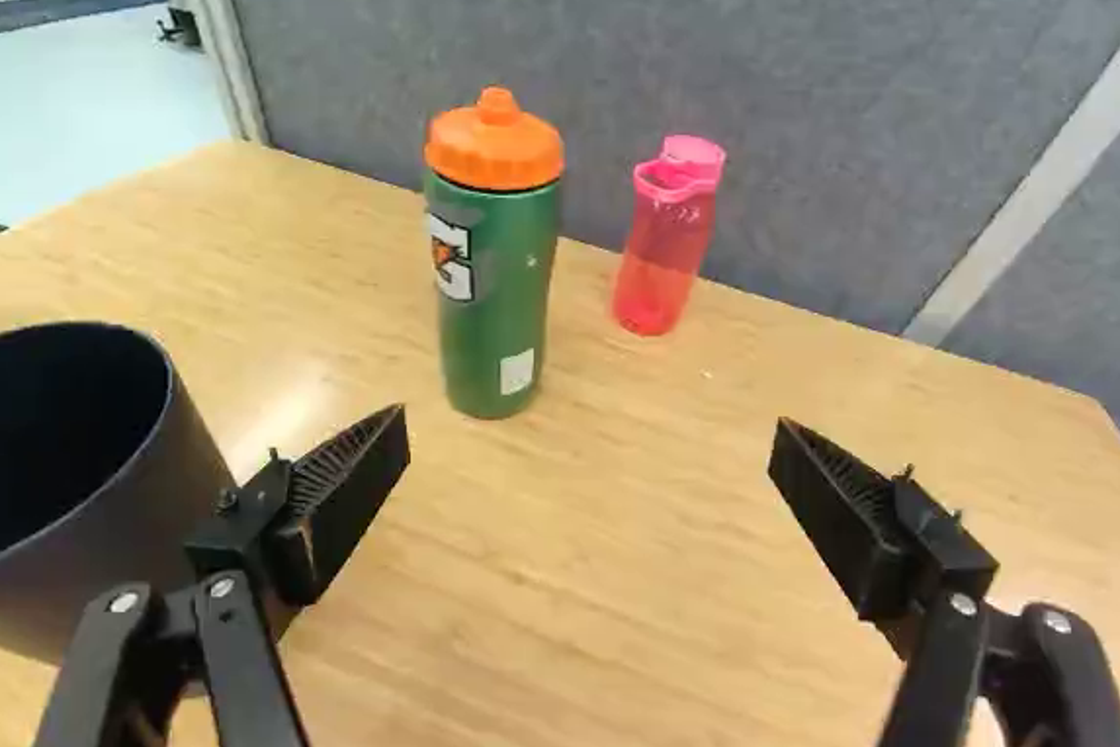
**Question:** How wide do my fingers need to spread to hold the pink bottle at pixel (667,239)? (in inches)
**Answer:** Approximately 2.5 in.

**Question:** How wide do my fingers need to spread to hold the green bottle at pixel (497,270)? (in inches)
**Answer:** Approximately 2.7 in.

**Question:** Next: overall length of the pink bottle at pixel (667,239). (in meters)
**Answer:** Approximately 0.176 m.

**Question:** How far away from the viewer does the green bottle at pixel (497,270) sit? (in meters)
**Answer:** Approximately 0.259 m.

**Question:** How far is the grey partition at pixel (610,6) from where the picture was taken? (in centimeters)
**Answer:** Approximately 42.0 cm.

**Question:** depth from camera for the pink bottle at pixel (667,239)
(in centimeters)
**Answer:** Approximately 37.0 cm.

